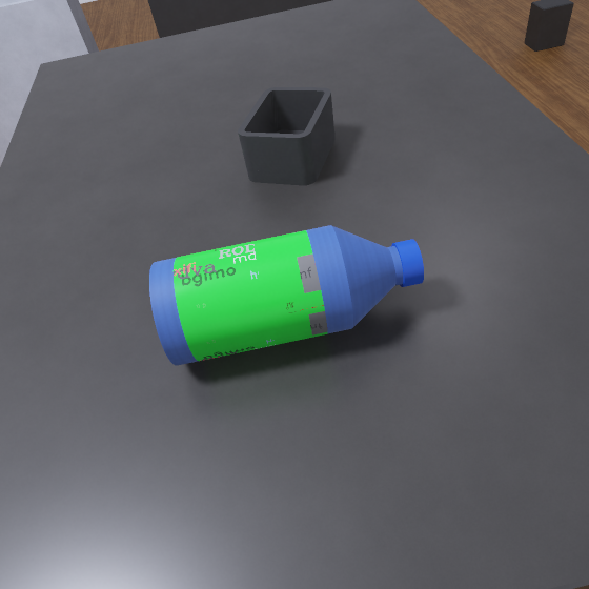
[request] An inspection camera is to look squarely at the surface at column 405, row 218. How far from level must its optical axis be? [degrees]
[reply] 90 degrees
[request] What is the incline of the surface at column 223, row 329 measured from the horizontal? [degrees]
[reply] 73 degrees
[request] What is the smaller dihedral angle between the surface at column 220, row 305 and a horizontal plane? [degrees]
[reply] 47 degrees
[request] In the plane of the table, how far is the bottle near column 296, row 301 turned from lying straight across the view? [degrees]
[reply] 9 degrees
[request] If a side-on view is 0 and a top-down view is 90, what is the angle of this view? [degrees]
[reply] 47 degrees
